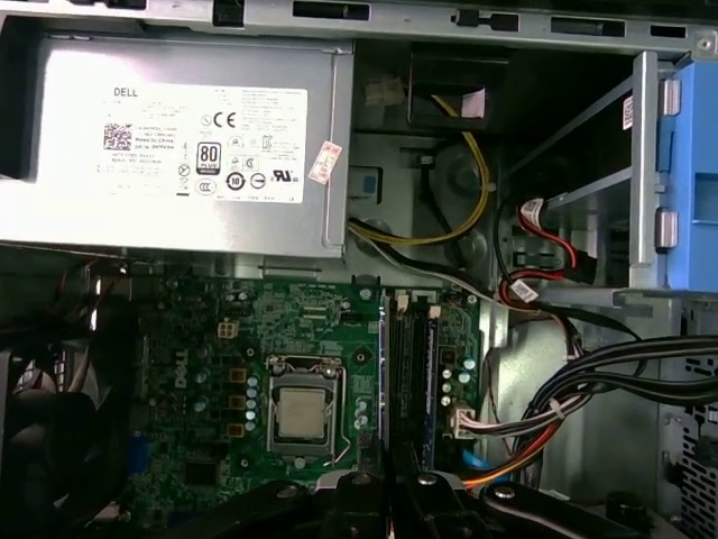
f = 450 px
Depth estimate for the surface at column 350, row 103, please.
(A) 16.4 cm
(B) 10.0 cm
(A)
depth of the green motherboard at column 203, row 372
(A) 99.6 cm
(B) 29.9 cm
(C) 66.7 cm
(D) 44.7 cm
(B)
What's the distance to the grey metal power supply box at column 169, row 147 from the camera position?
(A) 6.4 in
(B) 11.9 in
(A)
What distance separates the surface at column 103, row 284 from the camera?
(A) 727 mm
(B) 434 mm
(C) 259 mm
(C)
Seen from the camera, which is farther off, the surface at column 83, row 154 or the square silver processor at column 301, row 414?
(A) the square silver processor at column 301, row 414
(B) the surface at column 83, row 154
(A)
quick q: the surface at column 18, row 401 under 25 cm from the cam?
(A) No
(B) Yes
(B)
